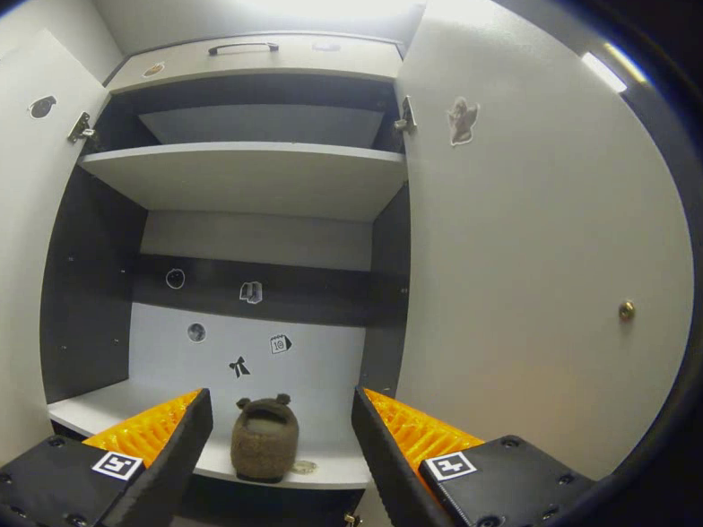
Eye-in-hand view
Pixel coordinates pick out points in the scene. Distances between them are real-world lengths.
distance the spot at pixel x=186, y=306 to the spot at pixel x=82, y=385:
270 millimetres
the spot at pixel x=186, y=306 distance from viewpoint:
476 millimetres
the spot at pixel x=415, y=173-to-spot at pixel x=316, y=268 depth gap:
230 millimetres
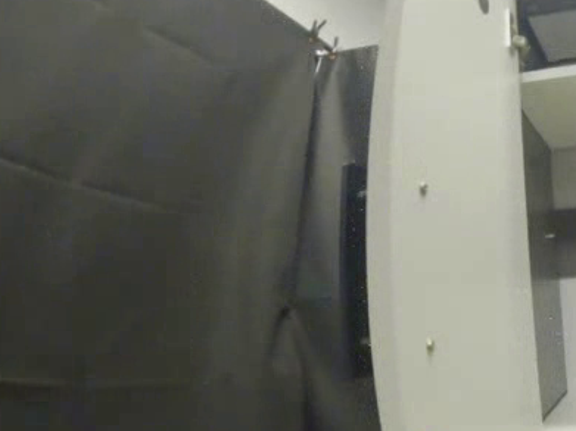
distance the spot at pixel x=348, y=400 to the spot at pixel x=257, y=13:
1244 millimetres
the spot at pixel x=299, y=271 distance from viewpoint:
1270 millimetres
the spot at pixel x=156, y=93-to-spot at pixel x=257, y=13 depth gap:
277 millimetres
